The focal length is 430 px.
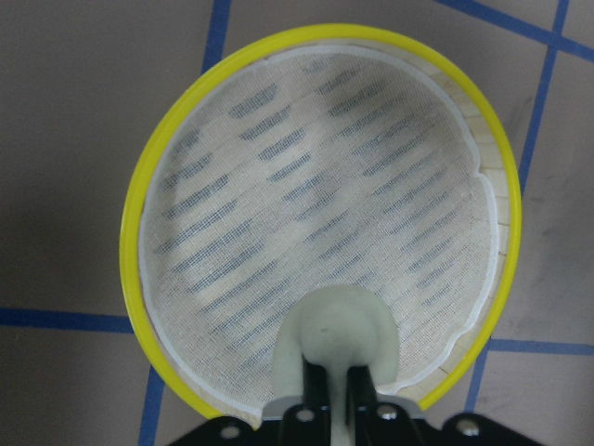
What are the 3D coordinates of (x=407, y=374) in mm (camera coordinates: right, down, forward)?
(67, 95, 267)

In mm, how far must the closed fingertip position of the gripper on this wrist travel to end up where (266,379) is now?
112

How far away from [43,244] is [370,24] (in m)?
0.23

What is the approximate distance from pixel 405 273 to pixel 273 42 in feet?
0.54

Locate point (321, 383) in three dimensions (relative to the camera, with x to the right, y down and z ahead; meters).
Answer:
(0.006, 0.050, 0.134)

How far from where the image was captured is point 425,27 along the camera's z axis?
284 mm

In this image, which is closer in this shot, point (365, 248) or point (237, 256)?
point (237, 256)

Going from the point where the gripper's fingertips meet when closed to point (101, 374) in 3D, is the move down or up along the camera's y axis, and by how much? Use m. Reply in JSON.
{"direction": "down", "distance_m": 0.030}

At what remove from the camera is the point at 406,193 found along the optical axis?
0.905 ft

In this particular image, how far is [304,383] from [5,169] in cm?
19.2

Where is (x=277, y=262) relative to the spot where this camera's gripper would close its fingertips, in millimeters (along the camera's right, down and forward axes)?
(-26, -34, 97)

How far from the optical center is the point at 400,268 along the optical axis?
28.1 centimetres

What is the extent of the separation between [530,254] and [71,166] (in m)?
0.33

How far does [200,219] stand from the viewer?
240 mm

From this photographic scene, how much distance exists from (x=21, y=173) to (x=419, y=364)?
0.25 m

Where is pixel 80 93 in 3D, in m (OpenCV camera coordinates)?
(-0.116, -0.068, 0.226)

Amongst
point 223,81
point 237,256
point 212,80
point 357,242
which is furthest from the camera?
point 357,242

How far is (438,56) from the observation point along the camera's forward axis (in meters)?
0.24

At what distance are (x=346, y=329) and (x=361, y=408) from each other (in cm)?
3.4

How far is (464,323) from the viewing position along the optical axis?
0.880 feet

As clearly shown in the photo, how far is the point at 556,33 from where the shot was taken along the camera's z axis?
320mm

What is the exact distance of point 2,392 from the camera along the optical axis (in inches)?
9.21

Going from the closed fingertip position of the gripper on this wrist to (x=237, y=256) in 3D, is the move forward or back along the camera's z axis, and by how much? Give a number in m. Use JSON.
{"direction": "forward", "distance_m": 0.089}

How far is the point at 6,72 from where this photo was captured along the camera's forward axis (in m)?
0.21

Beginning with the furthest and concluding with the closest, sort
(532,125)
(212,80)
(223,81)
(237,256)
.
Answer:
1. (532,125)
2. (237,256)
3. (223,81)
4. (212,80)

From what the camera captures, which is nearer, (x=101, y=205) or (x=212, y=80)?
(x=212, y=80)

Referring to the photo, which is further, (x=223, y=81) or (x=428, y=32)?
(x=428, y=32)
